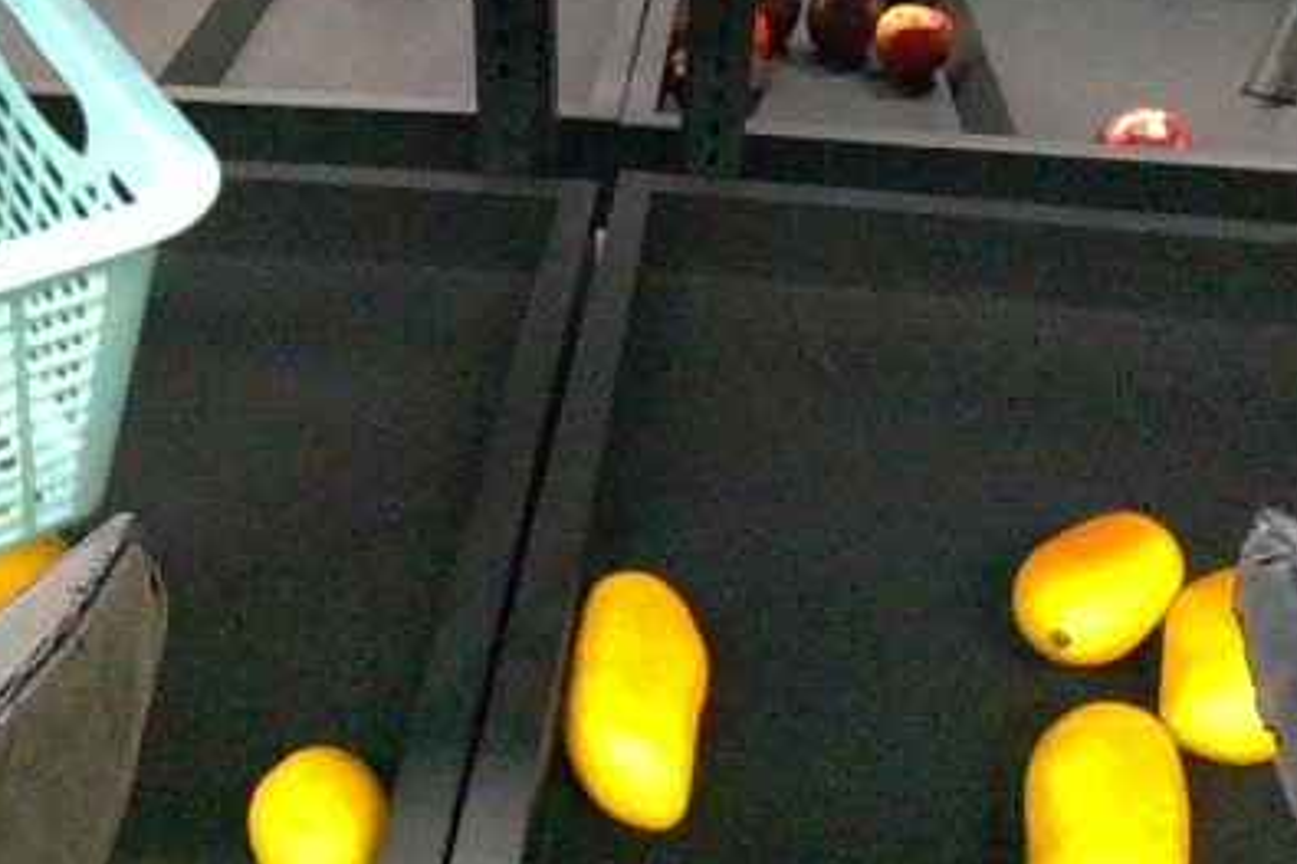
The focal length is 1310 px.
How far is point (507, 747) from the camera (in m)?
0.538
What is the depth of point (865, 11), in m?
1.266
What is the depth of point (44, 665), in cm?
8.1
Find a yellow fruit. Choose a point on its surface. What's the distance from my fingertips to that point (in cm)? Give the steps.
Where the fingertips would meet: pixel (665, 550), depth ≈ 10.0 cm
Yellow fruit: pixel (638, 675), depth ≈ 58.0 cm
Forward = object depth − fingertip depth = 58.0 − 10.0 = 48.0 cm
Right of the fingertips ≈ 2.6 cm
Down from the fingertips ≈ 16.3 cm
Straight-line distance = √(forward² + right² + down²) = √(48.0² + 2.6² + 16.3²) = 50.8 cm
